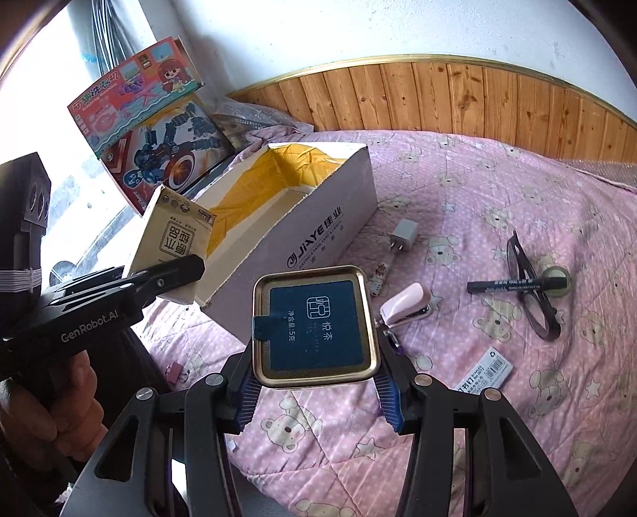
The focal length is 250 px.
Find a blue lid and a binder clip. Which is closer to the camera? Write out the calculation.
Blue lid: pixel (315, 326), depth ≈ 9.2 cm
Binder clip: pixel (177, 372), depth ≈ 30.2 cm
Compare the depths: 9.2 < 30.2
Closer to the camera: blue lid
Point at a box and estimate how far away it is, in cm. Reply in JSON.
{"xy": [319, 231], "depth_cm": 29.4}
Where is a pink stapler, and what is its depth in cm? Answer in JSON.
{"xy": [406, 304], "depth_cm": 24.5}
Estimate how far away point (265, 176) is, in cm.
46.3
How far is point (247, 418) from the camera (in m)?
0.07
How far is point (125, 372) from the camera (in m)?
0.22
